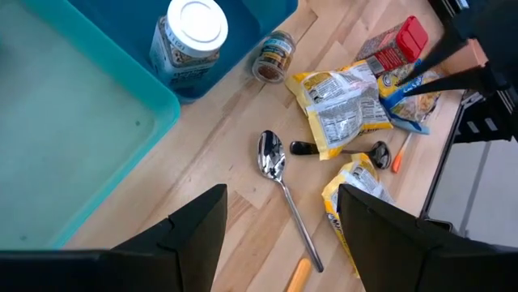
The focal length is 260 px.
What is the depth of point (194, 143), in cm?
28.9
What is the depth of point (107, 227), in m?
0.24
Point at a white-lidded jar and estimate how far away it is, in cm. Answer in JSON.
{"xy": [190, 40], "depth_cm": 18.5}
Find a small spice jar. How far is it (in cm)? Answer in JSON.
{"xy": [273, 55], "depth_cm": 30.5}
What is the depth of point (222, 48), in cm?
31.3
